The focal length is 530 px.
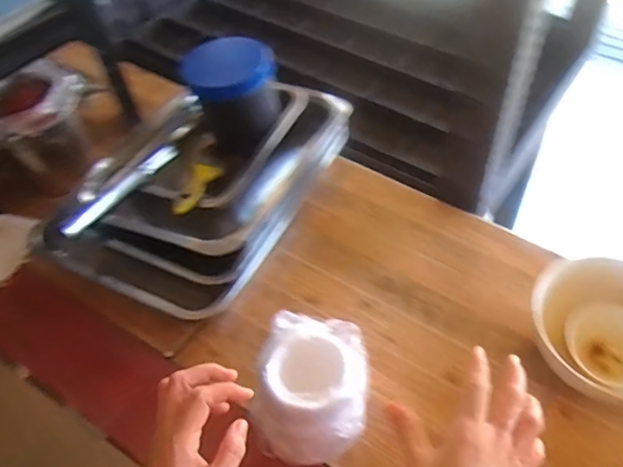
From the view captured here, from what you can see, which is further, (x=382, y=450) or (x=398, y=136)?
(x=398, y=136)

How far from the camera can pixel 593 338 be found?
0.592 m

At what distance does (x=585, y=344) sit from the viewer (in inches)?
23.35

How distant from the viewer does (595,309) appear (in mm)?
583

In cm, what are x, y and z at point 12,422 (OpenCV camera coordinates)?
(-75.9, 48.3, 144.1)

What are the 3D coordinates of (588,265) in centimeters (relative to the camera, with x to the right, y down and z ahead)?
(31.7, 3.7, 57.4)

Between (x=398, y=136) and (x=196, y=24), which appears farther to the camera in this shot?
(x=196, y=24)

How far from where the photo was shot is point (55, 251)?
2.466 ft

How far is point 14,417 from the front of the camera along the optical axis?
1439 mm

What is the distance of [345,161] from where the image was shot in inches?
31.50

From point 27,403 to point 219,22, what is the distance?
108.0cm

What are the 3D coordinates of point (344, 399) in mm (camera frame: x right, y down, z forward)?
(33, 162, 514)

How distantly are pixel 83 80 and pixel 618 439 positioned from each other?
0.978 m

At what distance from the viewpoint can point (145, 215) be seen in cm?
70.8

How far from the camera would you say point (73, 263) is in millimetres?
762

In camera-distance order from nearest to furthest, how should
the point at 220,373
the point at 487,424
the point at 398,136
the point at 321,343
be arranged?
the point at 487,424 < the point at 220,373 < the point at 321,343 < the point at 398,136

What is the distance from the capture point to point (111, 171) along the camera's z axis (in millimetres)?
734

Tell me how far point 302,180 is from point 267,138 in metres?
0.093

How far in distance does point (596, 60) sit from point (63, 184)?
2.459 metres

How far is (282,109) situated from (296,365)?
400 millimetres

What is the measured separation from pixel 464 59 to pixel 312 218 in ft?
1.700

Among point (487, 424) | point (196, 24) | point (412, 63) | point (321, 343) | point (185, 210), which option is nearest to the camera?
point (487, 424)

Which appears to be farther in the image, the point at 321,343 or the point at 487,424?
the point at 321,343
